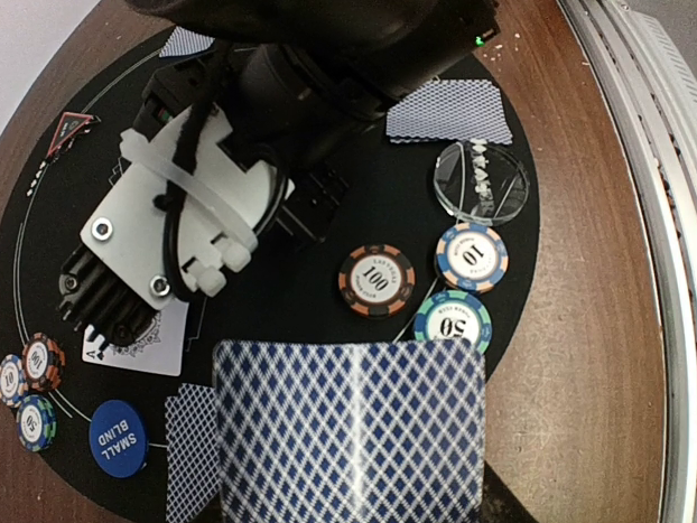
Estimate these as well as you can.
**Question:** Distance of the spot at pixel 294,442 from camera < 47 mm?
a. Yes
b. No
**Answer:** b. No

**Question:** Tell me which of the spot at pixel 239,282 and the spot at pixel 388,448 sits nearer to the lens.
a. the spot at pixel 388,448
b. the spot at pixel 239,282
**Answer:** a. the spot at pixel 388,448

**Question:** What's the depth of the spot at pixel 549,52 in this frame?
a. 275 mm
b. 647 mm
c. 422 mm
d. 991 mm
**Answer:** a. 275 mm

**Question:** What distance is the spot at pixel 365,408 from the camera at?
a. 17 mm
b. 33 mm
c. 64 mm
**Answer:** c. 64 mm

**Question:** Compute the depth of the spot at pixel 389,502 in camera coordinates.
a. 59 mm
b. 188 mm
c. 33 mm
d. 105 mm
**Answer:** a. 59 mm

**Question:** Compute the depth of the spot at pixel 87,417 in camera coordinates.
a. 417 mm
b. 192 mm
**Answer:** b. 192 mm

